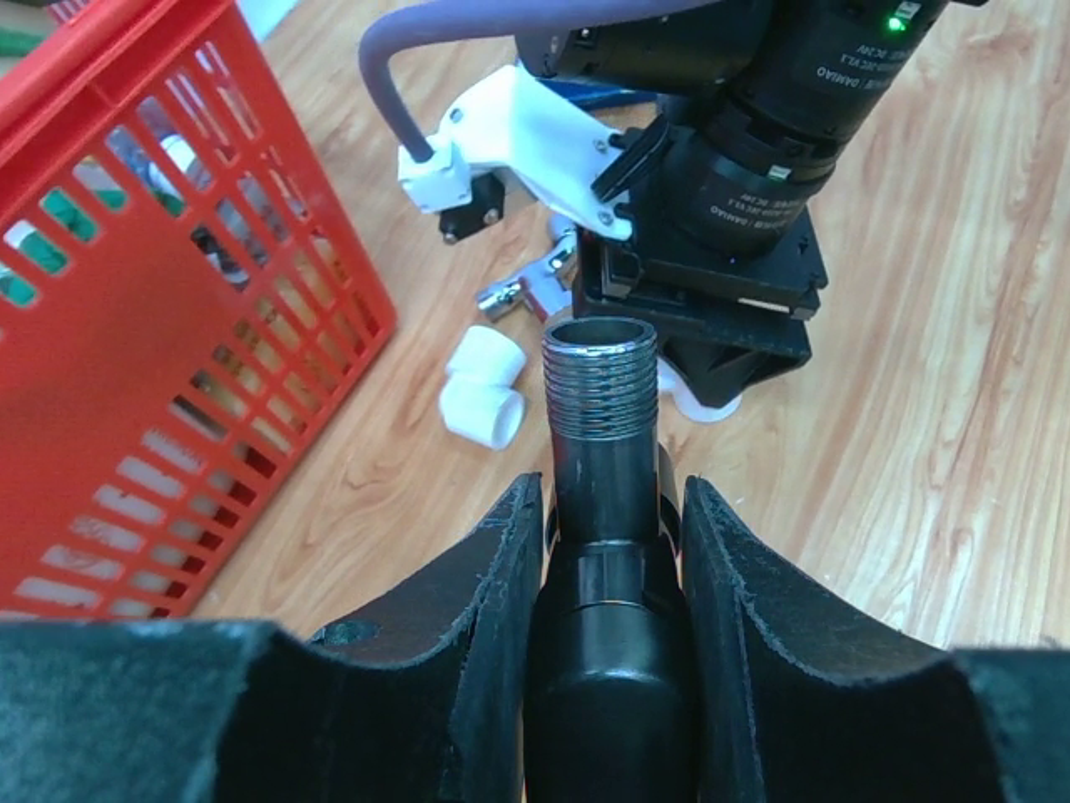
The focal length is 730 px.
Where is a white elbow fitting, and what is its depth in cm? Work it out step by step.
Position in the image: (482, 405)
Edge pixels: (466, 437), (506, 339)
Span in the image = √((506 - 466)² + (437 - 339)²) = 106 px
Physical span ≈ 5.8 cm
Distance = focal length · physical span / span in the image = 730 · 5.8 / 106 = 39.9 cm
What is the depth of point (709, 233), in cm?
26.0
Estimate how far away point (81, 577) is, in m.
0.32
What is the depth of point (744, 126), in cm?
22.8
